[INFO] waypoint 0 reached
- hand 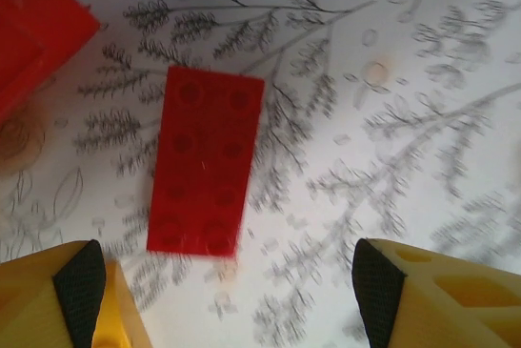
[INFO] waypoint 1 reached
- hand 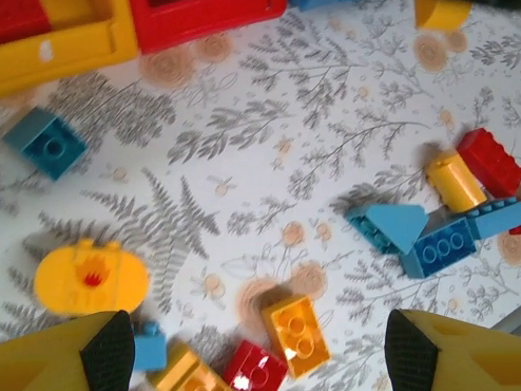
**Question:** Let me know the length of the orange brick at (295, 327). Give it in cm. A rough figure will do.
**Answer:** 5cm

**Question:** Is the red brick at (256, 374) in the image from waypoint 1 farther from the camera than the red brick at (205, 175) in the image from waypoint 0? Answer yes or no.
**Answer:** Yes

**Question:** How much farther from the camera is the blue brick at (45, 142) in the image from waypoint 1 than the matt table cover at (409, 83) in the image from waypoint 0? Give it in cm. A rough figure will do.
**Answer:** 11cm

